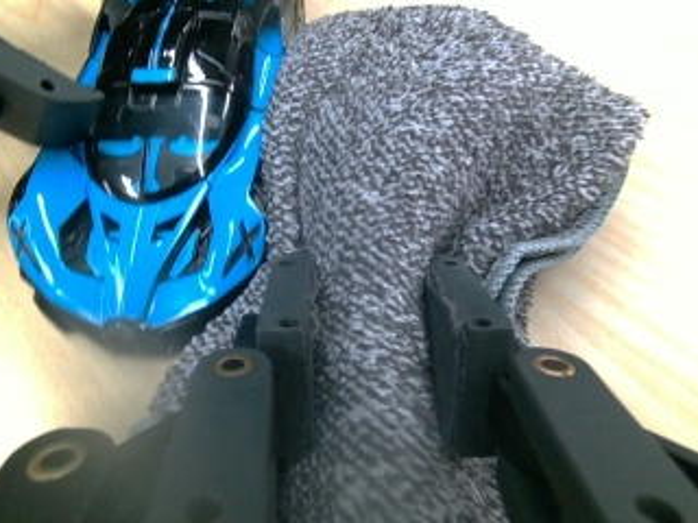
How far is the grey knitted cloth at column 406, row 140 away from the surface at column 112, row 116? 3.2 inches
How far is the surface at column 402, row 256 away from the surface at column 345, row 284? 0.4 inches
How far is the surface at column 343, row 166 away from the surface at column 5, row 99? 3.1 inches
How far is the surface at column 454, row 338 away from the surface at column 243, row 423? 1.3 inches
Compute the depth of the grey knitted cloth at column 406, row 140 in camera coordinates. 3.4 inches
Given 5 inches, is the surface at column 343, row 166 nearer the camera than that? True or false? true
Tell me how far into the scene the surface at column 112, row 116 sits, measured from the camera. 4.7 inches
